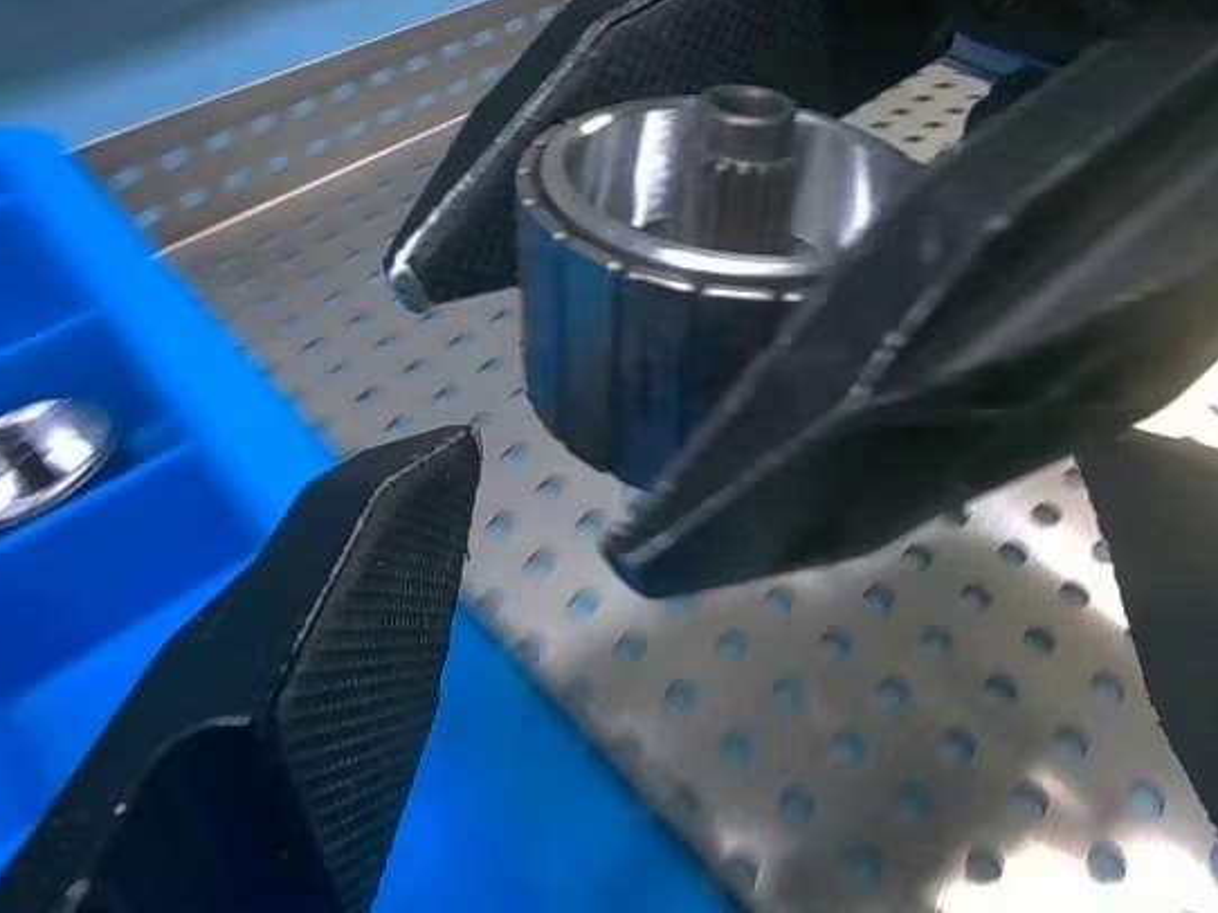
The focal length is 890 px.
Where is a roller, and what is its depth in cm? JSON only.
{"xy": [704, 282], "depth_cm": 7.2}
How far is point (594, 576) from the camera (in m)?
0.199
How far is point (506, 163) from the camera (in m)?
0.088
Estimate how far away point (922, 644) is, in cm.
18.4
